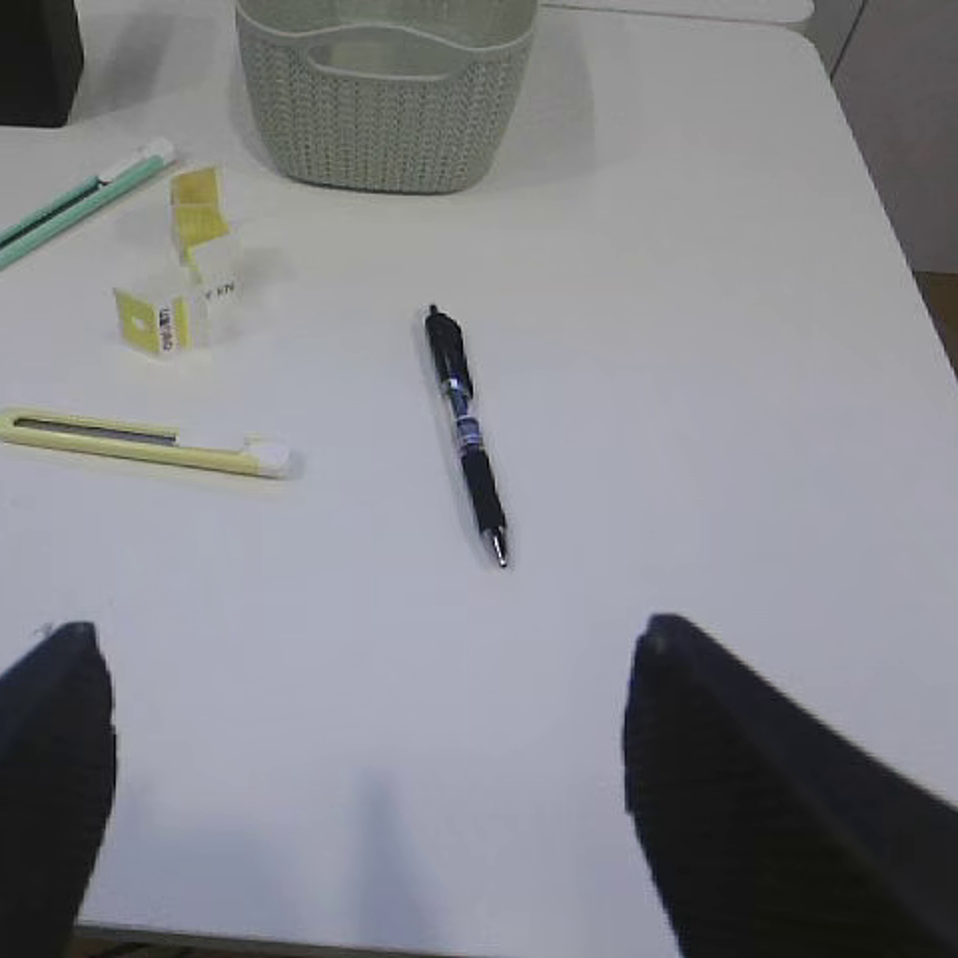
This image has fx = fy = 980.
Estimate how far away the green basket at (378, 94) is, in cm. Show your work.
Actual size ≈ 13.4 cm
Edges: (250, 96), (515, 96)
Size in the image = 515 - 250 = 265 px
Depth = focal length · actual size / size in the image = 980 · 13.4 / 265 = 49.6 cm
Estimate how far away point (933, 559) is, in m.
0.401
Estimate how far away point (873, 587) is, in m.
0.392
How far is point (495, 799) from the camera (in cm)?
33.3
